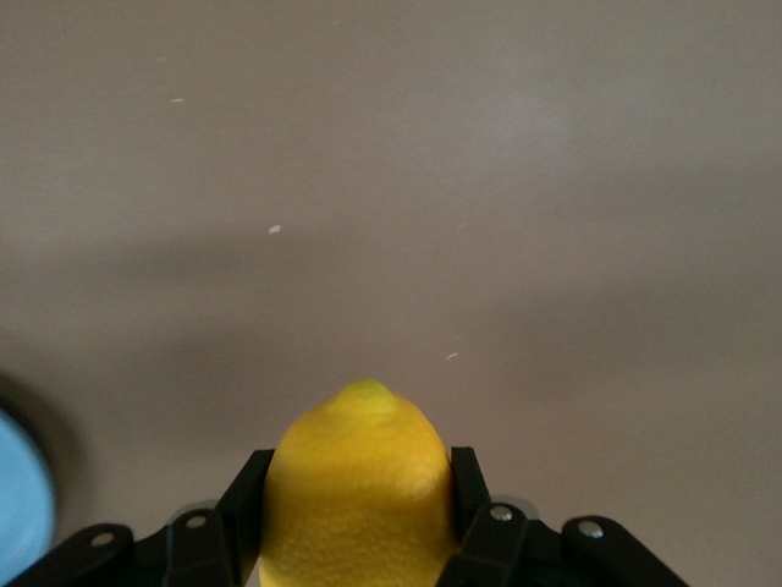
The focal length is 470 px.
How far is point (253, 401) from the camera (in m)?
0.350
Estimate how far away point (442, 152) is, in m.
0.322
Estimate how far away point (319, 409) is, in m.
0.141
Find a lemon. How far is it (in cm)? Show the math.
Location: (357, 492)
Opposite edges: (265, 483), (451, 483)
Apparent size = 451 - 265 = 186 px
True size ≈ 5.2 cm
Distance from the camera = focal length * true size / apparent size = 470 * 5.2 / 186 = 13.1 cm
